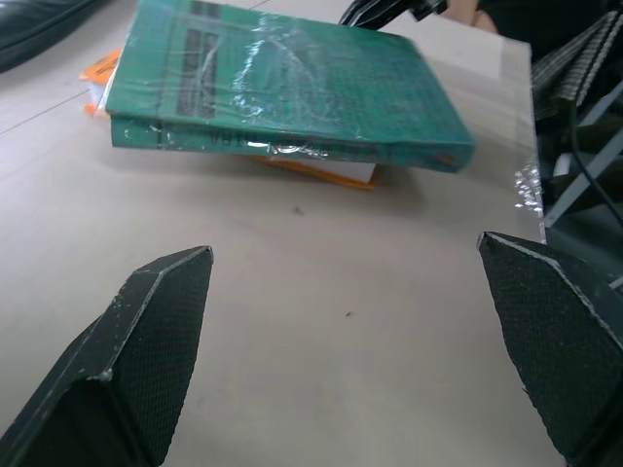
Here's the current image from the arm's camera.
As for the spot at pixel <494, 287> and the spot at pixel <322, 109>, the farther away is the spot at pixel <322, 109>.
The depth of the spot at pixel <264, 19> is 317 millimeters.
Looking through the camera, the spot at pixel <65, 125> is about 275 millimeters away.
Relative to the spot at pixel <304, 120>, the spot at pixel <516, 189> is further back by 85 millimeters.
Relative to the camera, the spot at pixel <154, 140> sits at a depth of 221 millimeters.
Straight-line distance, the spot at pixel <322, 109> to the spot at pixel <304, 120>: 19 millimeters.
